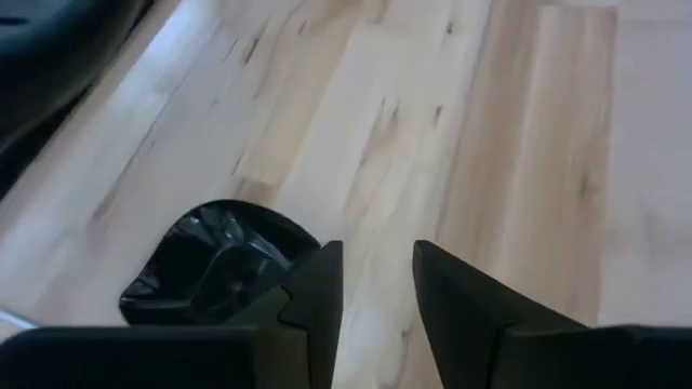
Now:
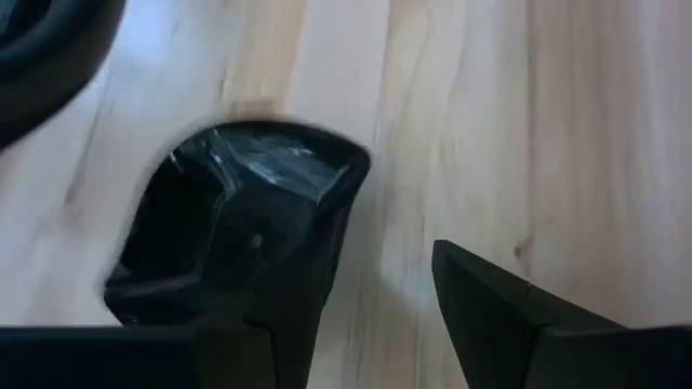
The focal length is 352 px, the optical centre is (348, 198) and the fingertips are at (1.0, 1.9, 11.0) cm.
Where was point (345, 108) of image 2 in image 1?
[319, 210]
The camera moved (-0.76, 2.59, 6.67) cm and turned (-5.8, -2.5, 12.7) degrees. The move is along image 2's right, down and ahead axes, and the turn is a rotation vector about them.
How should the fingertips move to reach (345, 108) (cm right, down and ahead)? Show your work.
Match in image 1: (319, 210)
Lens distortion: small
With the camera's turn undone = (319, 210) rotated by (5.8, 2.5, -12.7) degrees = (334, 179)
Parallax in y = 179 − 108 = 71 px
Pixels from centre = 179 − 198 = -19 px
Depth = (focal length × move down − pixels from centre × move ahead) / parallax = (352 × 2.59 − (-19) × 6.67) / 71 = (911.68 − (-126.73)) / 71 = 1038.41 / 71 = 14.6 cm
Right of the camera = (x − centre x) × depth / focal length = (345 − 348) × 14.6 / 352 = -0.1 cm
Down from the camera = (y − centre y) × depth / focal length = (108 − 198) × 14.6 / 352 = -3.7 cm
Offset = (right, down, depth) − fingertips = (-0.1, -3.7, 14.6) − (1.0, 1.9, 11.0) = (-1.1, -5.6, 3.6) cm
Would the fingertips close on that exact spot? no
